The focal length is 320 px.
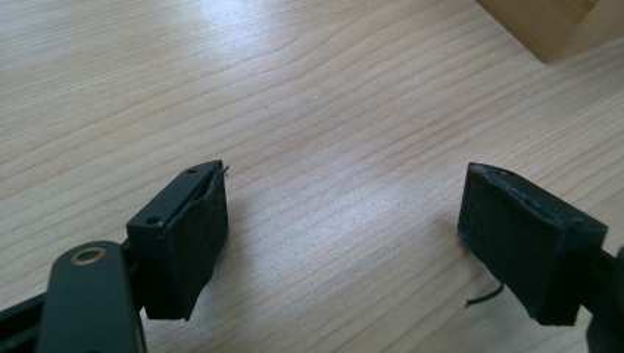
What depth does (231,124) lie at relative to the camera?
4.87 inches

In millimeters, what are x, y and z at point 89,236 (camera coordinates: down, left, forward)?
(19, 73, 104)

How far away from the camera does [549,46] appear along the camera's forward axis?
135 millimetres

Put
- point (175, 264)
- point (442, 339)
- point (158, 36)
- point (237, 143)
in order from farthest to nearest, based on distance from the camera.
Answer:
point (158, 36), point (237, 143), point (442, 339), point (175, 264)

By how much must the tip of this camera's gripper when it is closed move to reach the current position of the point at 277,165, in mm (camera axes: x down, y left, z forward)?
(-12, 22, 2)

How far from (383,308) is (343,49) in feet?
0.353

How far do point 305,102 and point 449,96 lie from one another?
0.059m

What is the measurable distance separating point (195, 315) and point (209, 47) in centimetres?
11.1

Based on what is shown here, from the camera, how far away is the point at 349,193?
11.1 centimetres

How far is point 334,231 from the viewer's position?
105 millimetres

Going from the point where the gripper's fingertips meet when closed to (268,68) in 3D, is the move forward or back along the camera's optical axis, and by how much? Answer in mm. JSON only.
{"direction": "forward", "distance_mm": 24}

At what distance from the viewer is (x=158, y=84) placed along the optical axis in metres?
0.133

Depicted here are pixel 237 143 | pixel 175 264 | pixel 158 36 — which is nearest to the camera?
pixel 175 264

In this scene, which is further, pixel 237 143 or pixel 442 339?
pixel 237 143

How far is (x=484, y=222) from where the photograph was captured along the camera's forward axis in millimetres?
81

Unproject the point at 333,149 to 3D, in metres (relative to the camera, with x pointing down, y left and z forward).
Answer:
(-0.010, -0.008, 0.119)

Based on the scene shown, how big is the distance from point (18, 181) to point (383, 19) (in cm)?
16.3

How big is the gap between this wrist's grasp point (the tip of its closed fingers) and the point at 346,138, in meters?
0.023

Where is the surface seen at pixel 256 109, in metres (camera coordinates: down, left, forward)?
(-0.027, 0.022, 0.127)

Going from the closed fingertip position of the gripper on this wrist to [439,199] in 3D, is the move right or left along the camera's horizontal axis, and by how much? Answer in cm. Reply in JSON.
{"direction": "right", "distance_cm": 3.4}

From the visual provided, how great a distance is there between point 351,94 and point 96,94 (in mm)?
105

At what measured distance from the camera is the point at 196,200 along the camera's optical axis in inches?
2.85

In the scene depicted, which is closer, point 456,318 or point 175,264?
point 175,264

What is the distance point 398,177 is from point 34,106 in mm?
146

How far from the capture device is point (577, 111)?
127 millimetres

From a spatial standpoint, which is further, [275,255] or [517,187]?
[275,255]

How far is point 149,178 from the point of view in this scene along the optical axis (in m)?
0.113
